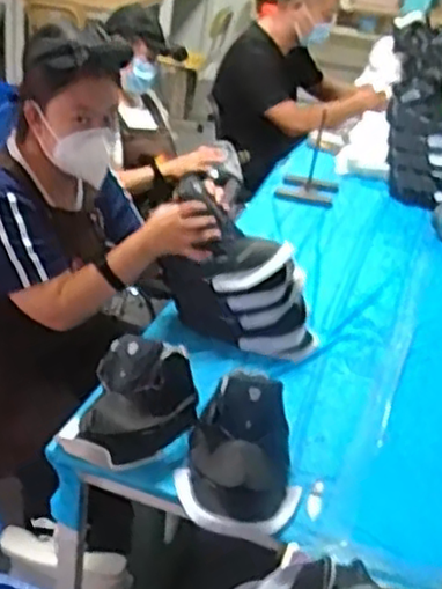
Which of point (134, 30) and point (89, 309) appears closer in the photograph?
point (89, 309)

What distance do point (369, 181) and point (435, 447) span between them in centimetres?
132.8

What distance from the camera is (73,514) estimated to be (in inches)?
53.71

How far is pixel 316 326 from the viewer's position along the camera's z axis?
177.3 cm

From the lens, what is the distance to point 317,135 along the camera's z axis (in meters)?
2.779

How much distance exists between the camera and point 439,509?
1.306 meters

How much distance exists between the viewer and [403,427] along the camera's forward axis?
150.7 centimetres

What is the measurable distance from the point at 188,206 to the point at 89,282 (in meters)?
0.240

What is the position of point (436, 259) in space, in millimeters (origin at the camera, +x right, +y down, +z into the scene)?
(569, -85, 2249)

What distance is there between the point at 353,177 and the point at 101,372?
1541 mm

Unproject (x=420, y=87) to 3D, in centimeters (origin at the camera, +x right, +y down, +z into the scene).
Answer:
(56.0, -57.9, 247.2)

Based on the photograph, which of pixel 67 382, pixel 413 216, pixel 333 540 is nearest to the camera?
pixel 333 540

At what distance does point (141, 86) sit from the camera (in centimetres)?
264.1

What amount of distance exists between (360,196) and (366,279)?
58.0cm

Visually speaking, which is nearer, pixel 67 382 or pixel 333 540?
pixel 333 540

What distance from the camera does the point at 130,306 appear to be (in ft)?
8.058

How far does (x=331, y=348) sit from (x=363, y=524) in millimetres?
538

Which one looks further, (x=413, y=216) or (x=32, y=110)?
(x=413, y=216)

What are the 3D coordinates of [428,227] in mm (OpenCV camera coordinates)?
(578, -180, 2386)

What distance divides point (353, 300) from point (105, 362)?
0.784 metres

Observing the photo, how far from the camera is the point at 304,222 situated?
2292mm

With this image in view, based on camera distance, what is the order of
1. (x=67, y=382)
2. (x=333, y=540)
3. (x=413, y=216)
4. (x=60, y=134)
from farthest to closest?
(x=413, y=216) > (x=67, y=382) > (x=60, y=134) > (x=333, y=540)

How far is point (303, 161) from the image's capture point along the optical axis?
263.0 cm
